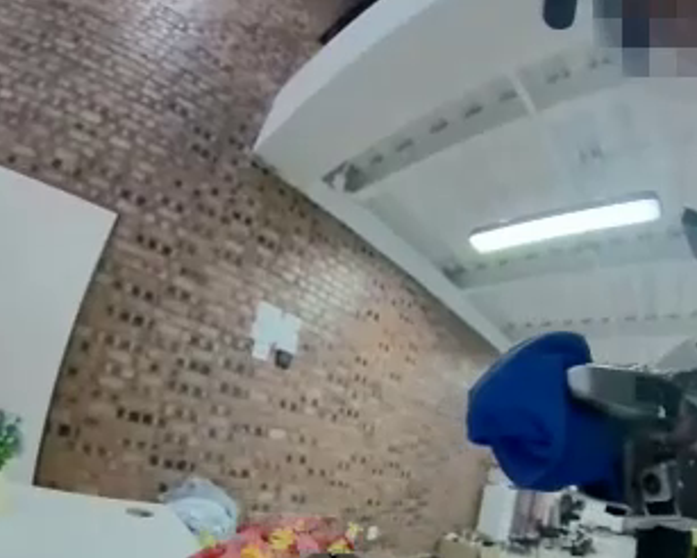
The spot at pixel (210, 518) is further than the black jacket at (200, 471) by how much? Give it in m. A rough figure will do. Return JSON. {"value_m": null}
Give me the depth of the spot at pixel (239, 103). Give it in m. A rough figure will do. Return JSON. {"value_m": 2.1}
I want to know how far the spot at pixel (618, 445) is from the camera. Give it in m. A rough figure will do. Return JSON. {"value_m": 0.2}
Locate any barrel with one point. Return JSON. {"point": null}
